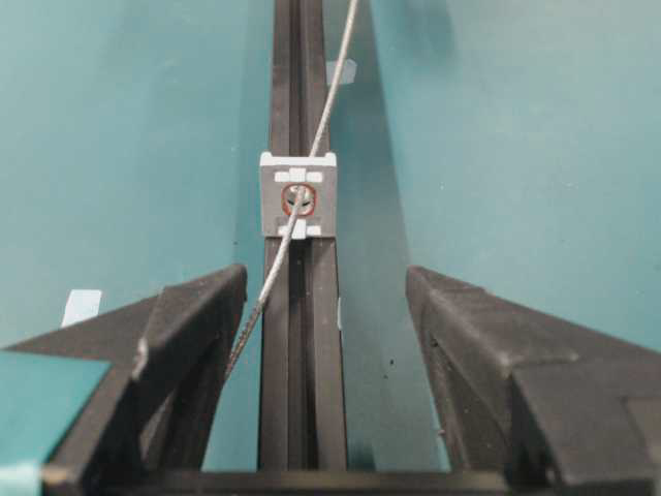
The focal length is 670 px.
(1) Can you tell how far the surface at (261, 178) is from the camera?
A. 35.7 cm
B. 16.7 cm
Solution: B
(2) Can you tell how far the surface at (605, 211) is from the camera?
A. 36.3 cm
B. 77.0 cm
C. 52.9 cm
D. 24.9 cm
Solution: D
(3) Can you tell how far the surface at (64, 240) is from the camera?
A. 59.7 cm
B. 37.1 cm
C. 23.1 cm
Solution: C
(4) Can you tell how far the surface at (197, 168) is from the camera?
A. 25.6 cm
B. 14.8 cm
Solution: A
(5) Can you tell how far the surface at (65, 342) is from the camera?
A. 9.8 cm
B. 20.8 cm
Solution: A
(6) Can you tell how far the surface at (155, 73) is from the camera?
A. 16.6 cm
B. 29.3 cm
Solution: B
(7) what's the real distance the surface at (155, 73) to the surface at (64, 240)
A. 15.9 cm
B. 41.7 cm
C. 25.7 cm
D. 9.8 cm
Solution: D
